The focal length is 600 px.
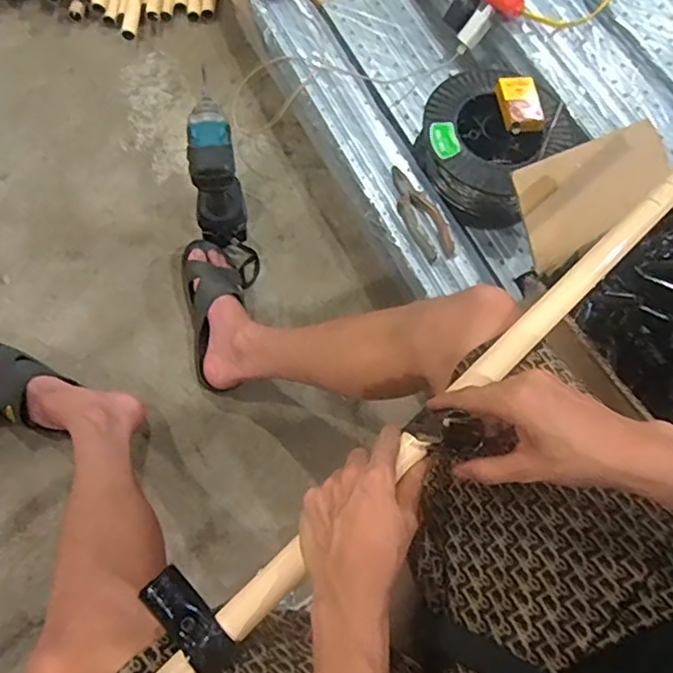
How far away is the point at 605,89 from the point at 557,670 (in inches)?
38.46

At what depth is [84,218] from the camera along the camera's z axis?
1.045 metres

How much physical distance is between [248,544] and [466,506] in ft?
1.486

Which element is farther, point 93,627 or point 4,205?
point 4,205

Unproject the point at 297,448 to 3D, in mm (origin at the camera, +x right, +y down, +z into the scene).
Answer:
(-60, 173, 927)

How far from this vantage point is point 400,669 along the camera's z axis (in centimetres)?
49.9

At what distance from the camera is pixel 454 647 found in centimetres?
44.3

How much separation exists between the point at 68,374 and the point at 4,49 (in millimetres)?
678

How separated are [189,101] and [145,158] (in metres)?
0.146

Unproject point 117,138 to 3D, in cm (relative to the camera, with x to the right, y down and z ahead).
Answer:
(-40.0, -36.2, 109.5)

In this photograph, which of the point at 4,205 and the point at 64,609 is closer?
the point at 64,609

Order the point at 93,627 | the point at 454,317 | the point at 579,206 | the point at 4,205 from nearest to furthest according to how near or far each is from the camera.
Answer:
the point at 93,627, the point at 454,317, the point at 579,206, the point at 4,205

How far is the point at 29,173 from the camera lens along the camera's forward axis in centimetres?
106.4

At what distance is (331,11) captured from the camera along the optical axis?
3.696ft

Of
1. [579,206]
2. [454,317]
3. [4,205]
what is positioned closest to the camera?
[454,317]

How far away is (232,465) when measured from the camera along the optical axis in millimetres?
908

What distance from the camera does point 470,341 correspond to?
57.3 centimetres

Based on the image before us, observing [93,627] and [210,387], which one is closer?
[93,627]

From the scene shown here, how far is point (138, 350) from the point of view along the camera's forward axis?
38.04 inches

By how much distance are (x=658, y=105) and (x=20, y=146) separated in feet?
3.822

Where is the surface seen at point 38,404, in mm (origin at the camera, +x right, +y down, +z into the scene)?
(-420, 95, 845)

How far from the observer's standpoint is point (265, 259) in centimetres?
104.1

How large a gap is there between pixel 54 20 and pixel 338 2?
1.824 ft
